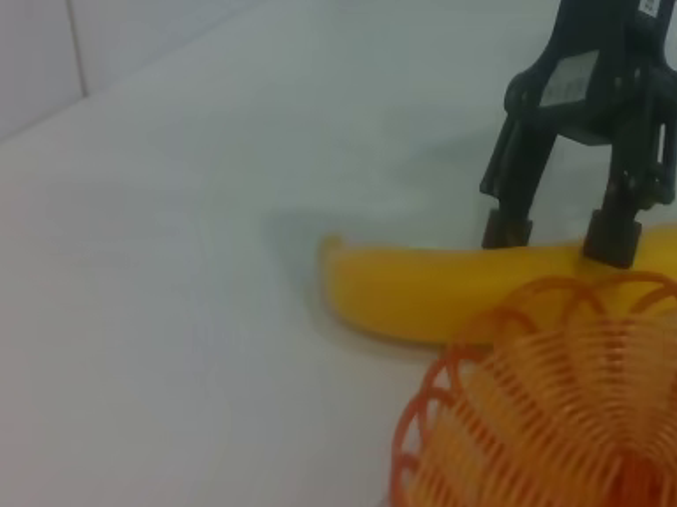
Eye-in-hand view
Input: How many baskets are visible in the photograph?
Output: There is one basket visible.
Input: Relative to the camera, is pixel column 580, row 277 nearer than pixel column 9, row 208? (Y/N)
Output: Y
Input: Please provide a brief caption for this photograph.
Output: Robotic gripper above a banana beside a basket
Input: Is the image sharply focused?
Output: No, the image is rather soft and blurry.
